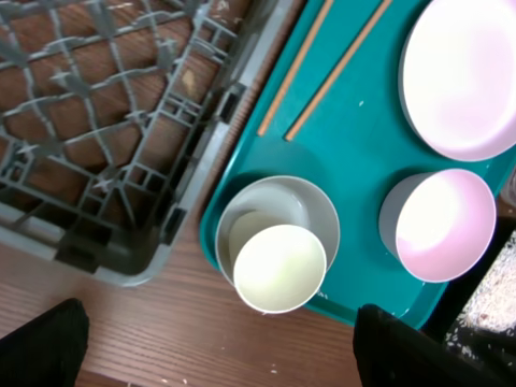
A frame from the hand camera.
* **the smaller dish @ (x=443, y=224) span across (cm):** 11.4
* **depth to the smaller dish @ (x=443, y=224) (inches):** 15.5
